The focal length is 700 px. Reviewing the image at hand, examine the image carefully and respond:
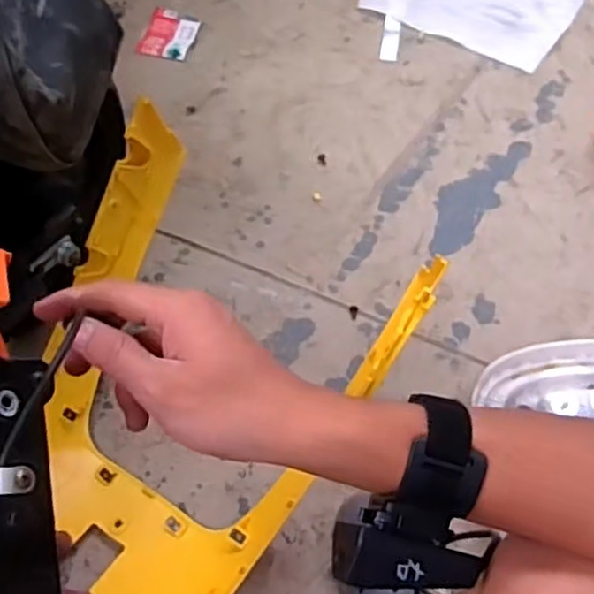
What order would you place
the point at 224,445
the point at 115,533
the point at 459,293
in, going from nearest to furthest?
the point at 224,445 → the point at 115,533 → the point at 459,293

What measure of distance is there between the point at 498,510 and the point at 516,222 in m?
0.718

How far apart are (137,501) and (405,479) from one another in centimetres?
51.8

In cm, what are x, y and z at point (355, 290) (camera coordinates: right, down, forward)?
(7.6, -0.5, 92.0)

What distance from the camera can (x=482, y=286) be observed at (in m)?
0.921

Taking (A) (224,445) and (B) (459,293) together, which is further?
(B) (459,293)

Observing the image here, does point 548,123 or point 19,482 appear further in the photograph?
point 548,123

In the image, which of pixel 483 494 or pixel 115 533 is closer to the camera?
pixel 483 494

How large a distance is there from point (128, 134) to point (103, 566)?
460mm

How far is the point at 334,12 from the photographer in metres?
1.206

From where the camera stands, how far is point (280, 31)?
119.3cm

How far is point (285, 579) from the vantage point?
71.9 centimetres

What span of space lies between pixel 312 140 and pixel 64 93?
57.1 cm

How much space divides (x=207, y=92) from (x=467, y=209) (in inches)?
17.28

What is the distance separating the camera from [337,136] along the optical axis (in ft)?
3.461

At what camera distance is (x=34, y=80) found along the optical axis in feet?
1.595

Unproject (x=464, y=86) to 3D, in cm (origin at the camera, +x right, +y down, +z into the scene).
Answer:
(25.5, -31.7, 111.1)

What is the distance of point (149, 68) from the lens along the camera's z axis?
1134 mm

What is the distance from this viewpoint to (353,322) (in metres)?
0.894

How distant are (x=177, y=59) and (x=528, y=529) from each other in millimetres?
1009

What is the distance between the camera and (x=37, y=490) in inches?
10.87

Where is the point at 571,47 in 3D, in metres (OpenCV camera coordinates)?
(0.427, -0.384, 1.146)

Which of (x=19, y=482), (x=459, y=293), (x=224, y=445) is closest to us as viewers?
(x=19, y=482)
